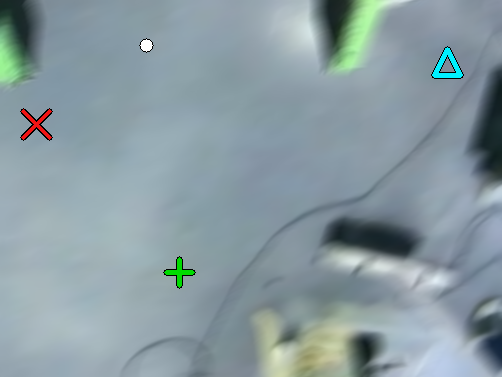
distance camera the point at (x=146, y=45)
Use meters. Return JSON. {"answer_m": 1.23}
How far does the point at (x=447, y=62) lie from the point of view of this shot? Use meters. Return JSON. {"answer_m": 1.52}
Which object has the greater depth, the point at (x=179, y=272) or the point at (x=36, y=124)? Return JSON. {"answer": "point at (x=179, y=272)"}
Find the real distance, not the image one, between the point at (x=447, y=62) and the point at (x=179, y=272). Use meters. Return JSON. {"answer_m": 1.01}
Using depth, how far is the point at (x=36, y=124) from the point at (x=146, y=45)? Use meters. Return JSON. {"answer_m": 0.33}
